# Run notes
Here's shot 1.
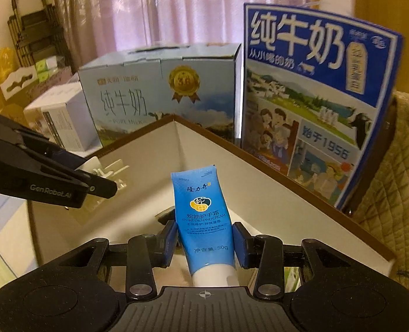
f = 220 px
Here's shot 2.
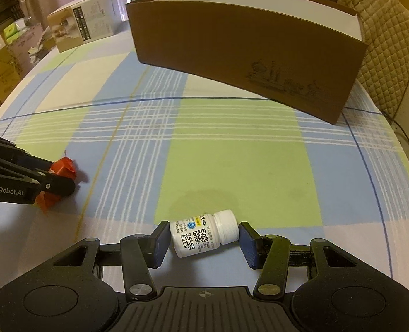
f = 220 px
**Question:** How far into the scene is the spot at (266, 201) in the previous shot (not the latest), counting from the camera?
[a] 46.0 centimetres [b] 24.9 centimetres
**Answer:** b

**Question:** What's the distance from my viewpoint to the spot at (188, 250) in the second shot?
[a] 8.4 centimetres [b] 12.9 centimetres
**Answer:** b

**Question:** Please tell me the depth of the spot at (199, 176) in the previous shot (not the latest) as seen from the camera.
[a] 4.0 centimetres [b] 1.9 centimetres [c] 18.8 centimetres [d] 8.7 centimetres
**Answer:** c

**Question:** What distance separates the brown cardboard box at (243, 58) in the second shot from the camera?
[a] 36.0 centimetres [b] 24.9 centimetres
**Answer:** b

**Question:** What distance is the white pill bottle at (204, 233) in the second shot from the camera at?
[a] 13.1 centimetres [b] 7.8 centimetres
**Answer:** a

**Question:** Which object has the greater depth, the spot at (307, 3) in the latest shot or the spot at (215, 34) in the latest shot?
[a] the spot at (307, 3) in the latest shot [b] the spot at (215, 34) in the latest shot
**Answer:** a

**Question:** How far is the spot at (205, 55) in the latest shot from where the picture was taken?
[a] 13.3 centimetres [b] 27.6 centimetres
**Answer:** b

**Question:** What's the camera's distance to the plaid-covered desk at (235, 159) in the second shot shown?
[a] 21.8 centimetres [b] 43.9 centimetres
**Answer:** a

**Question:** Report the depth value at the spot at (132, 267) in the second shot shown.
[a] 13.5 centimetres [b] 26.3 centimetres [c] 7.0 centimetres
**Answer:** c

